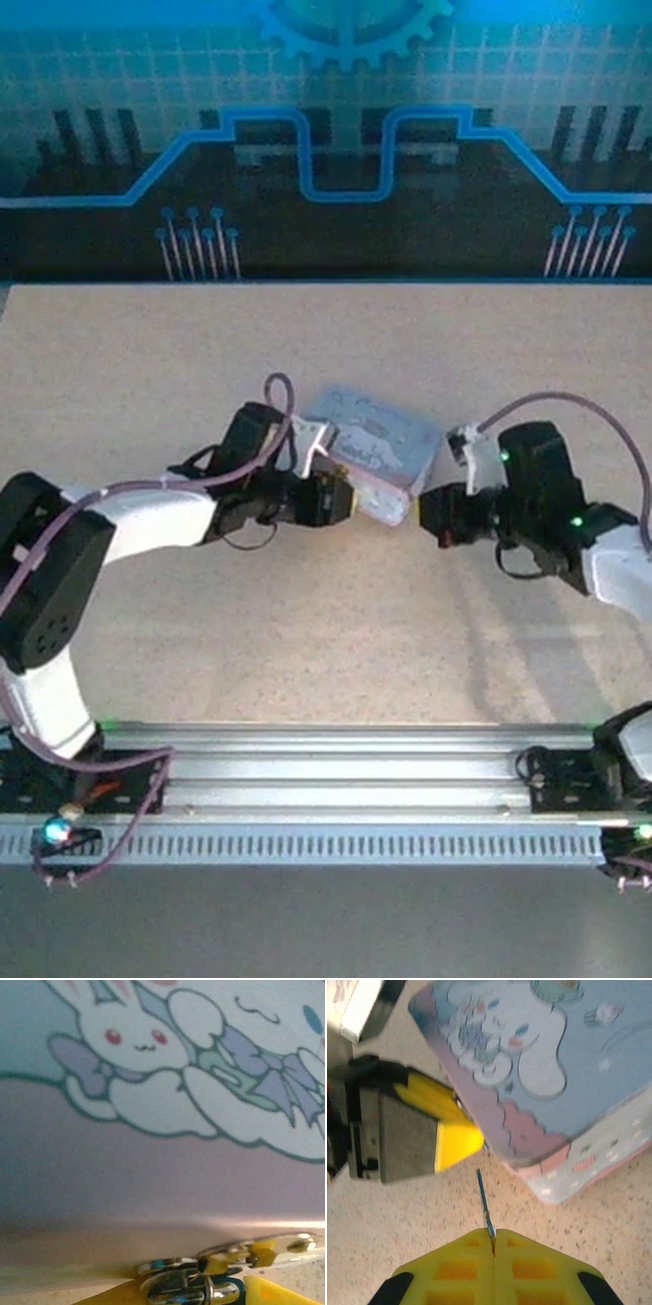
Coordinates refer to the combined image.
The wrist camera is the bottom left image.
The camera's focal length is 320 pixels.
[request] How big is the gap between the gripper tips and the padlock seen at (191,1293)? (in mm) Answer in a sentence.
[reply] The separation between the fingertips and the padlock seen at (191,1293) measures 22 millimetres.
